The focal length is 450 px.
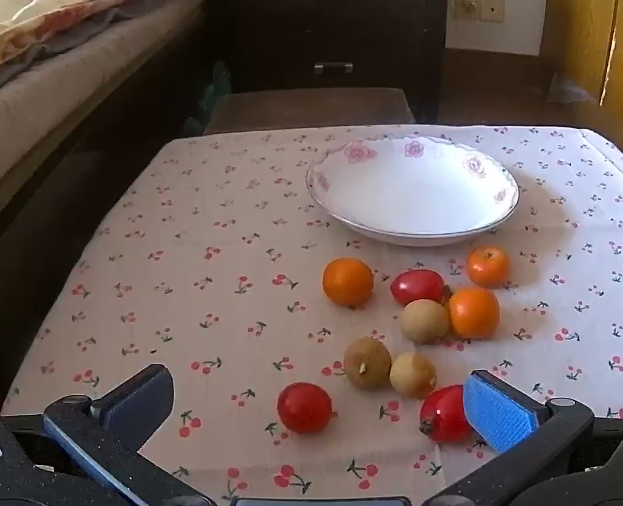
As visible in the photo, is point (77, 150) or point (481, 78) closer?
point (77, 150)

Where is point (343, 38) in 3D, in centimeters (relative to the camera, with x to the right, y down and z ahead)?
(7.4, -52.2, 101.3)

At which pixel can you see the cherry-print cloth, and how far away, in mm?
[178, 247], 371 mm

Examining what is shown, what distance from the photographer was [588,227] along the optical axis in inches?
14.35

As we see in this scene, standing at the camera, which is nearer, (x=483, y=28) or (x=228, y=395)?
(x=228, y=395)

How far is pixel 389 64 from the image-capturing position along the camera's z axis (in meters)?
1.055

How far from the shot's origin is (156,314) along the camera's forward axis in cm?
30.9

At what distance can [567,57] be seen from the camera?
116.4 centimetres

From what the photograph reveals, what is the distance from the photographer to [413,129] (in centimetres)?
53.8

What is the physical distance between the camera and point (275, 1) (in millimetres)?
955

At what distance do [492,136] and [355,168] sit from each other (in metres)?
0.207

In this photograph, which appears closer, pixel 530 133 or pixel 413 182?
pixel 413 182

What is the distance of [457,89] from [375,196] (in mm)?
1148

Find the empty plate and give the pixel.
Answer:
[496, 175]

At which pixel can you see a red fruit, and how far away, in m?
(303, 408), 0.226 m

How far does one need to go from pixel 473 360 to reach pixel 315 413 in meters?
0.111

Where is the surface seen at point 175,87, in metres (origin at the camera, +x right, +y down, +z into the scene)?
(-0.240, -0.293, 0.740)

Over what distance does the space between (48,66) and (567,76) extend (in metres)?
1.394

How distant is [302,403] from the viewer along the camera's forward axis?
0.227m

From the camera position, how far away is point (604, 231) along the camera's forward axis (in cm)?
36.0
